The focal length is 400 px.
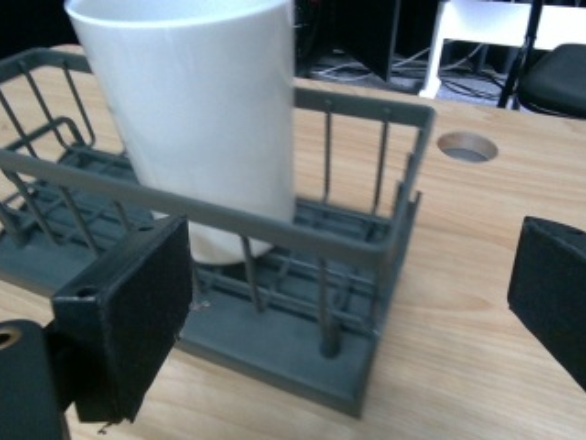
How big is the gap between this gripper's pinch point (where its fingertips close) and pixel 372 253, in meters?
0.009

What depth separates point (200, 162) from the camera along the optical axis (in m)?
0.136

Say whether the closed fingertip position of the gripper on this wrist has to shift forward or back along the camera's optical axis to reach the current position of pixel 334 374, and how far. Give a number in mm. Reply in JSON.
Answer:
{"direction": "forward", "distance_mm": 60}

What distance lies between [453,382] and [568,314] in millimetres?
126

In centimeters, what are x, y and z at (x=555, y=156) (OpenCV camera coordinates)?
(21.8, -5.2, 31.9)

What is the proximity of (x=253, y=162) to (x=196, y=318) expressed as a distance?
0.301 ft

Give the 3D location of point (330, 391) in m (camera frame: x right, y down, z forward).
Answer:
(0.016, 0.073, 0.169)

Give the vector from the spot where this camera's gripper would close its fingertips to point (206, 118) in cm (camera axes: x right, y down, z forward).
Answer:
(-4.1, -3.8, 1.4)

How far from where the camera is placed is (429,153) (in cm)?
32.8

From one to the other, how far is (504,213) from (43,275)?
0.289 meters

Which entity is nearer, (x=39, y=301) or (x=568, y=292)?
(x=568, y=292)

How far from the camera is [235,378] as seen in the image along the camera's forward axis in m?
0.188

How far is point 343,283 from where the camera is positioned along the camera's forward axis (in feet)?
0.601

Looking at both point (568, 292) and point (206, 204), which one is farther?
point (206, 204)

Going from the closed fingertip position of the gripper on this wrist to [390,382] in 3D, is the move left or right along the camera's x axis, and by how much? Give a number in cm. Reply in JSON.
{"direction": "right", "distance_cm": 3.2}

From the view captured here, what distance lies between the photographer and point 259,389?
184 millimetres

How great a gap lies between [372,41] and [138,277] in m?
1.803

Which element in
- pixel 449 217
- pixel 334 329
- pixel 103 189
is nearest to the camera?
pixel 103 189

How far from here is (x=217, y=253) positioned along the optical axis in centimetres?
17.5

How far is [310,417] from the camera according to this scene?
0.572 ft

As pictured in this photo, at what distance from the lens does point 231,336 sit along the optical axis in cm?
18.7

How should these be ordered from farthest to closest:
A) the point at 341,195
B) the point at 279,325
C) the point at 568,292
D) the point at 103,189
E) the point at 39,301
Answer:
the point at 341,195, the point at 39,301, the point at 279,325, the point at 103,189, the point at 568,292

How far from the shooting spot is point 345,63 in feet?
6.644

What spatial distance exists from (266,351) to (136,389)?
0.116 m

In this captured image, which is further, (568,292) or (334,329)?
(334,329)

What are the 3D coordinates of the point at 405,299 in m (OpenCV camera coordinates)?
(0.063, 0.044, 0.218)

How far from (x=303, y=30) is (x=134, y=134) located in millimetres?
1852
